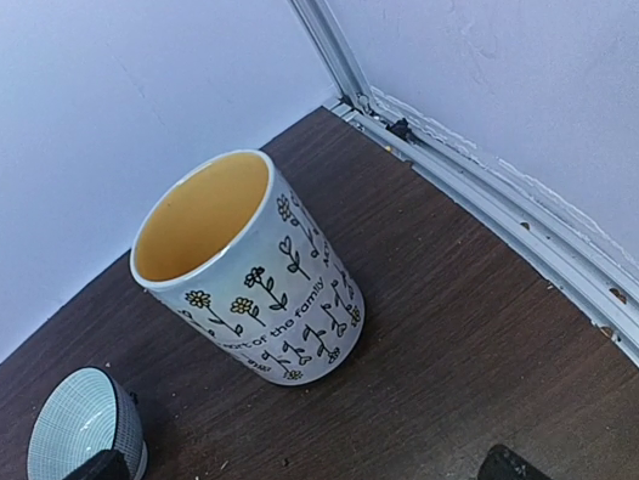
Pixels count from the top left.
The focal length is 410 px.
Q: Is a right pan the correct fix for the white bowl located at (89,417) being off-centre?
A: no
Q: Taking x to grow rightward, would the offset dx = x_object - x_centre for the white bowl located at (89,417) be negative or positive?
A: negative
